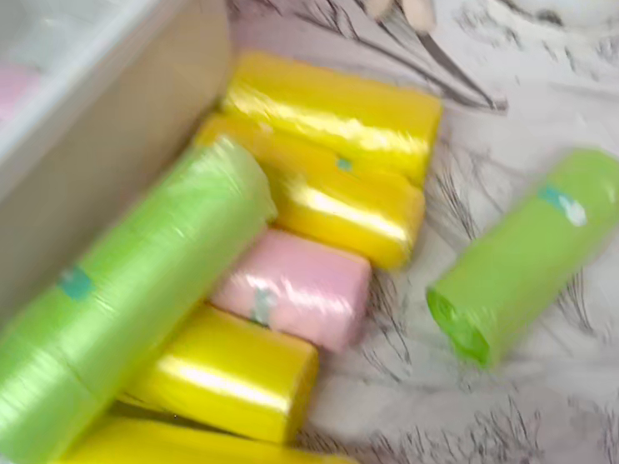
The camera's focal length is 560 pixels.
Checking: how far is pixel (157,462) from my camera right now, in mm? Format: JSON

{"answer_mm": 254}

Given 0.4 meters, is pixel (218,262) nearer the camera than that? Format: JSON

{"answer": true}

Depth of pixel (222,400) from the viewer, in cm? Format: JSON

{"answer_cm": 26.8}

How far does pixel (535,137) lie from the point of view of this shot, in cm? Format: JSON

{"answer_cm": 36.7}

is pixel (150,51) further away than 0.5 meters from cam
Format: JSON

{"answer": false}

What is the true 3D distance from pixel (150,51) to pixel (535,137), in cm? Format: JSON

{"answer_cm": 25.1}

